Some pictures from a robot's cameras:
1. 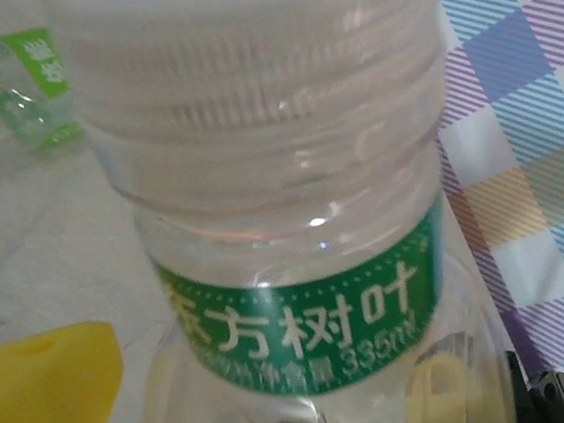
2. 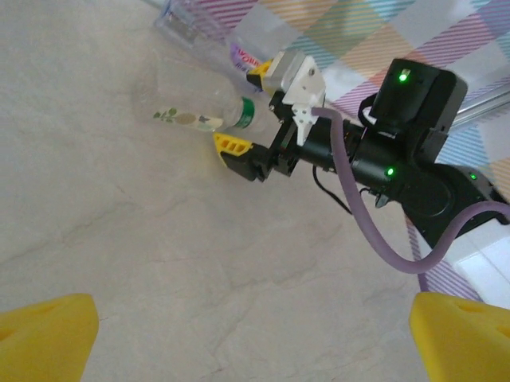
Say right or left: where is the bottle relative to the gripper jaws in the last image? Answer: left
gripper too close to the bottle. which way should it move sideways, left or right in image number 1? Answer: right
